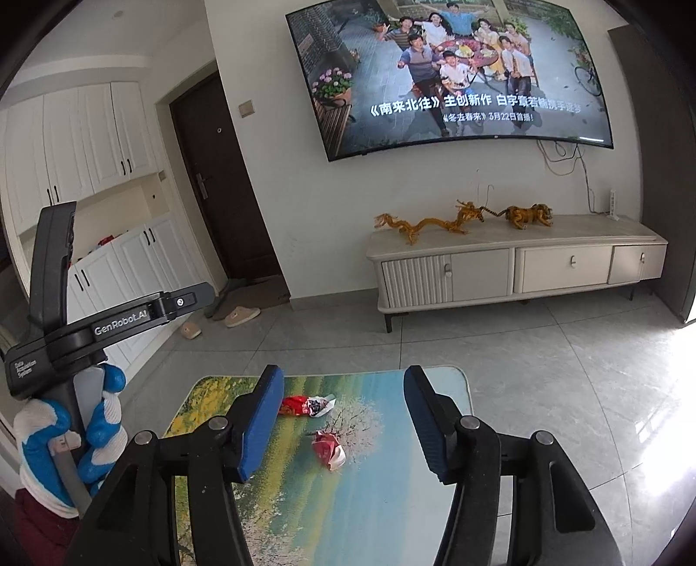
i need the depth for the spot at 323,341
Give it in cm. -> It's about 135.7 cm away.
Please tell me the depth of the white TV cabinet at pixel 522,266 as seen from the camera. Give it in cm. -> Roughly 96.1 cm from the viewpoint.
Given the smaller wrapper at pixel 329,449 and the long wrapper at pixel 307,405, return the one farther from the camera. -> That would be the long wrapper.
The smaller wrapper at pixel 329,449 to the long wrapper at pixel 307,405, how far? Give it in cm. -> My estimate is 9.6 cm.
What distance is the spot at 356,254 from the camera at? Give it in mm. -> 1411 mm or so.
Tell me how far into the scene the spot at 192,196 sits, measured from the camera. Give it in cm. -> Around 201.9 cm.
